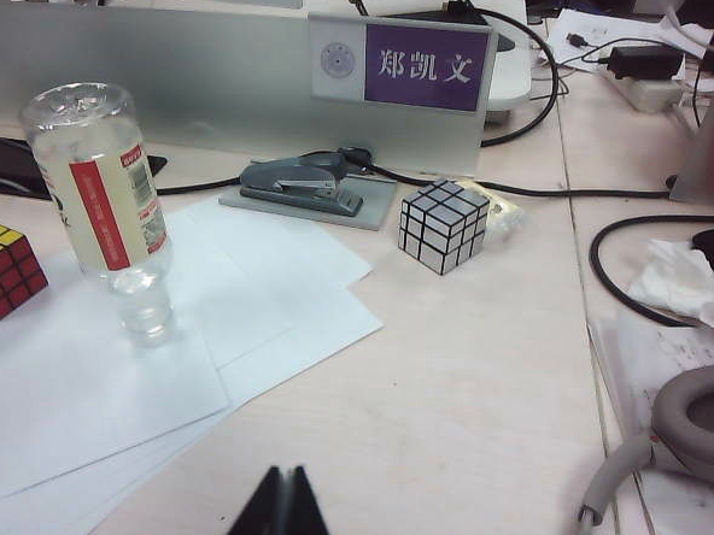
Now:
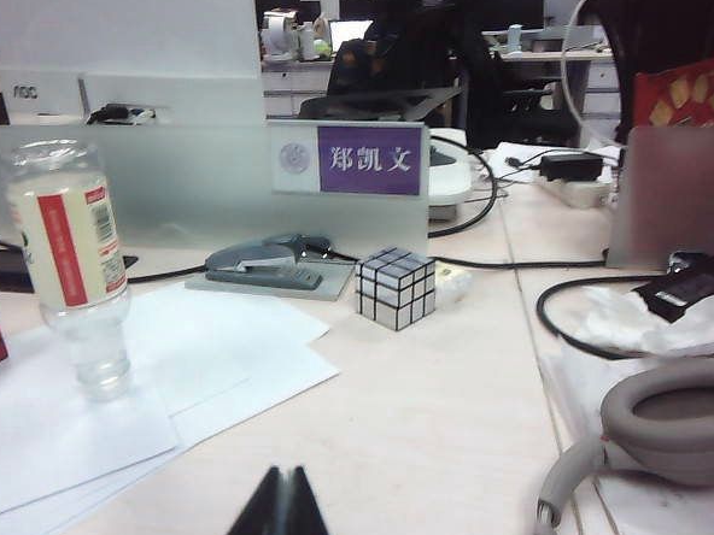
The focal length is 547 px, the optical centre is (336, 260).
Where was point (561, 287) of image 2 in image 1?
[619, 225]
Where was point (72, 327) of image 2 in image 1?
[115, 286]
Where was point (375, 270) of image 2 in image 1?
[424, 212]
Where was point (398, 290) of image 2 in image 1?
[448, 237]
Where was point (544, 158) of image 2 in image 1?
[615, 50]
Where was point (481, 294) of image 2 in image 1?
[532, 231]
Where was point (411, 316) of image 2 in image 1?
[458, 259]
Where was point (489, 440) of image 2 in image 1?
[533, 417]
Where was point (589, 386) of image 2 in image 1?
[640, 361]
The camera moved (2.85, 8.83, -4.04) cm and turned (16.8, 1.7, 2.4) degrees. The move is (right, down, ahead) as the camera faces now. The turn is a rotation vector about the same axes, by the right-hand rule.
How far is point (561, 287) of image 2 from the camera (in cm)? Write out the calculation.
Same point in image 1: (619, 225)
Lens distortion: small
Corrected for the turn = (619, 225) rotated by (-16.8, -1.7, -2.4) degrees = (606, 375)
Shift in y = 375 − 287 = 88 px
Pixels from centre = 375 − 260 = 115 px
Depth = (focal length × move down − pixels from centre × move ahead) ÷ shift = (547 × 8.83 − 115 × (-4.04)) ÷ 88 = (4830.01 − (-464.6)) ÷ 88 = 5294.61 ÷ 88 = 60.2 cm
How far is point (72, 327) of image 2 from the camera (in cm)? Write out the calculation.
Same point in image 1: (115, 286)
Lens distortion: small
Corrected for the turn = (115, 286) rotated by (-16.8, -1.7, -2.4) degrees = (86, 466)
Shift in y = 466 − 327 = 139 px
Pixels from centre = 466 − 260 = 206 px
Depth = (focal length × move down − pixels from centre × move ahead) ÷ shift = (547 × 8.83 − 206 × (-4.04)) ÷ 139 = (4830.01 − (-832.24)) ÷ 139 = 5662.25 ÷ 139 = 40.7 cm
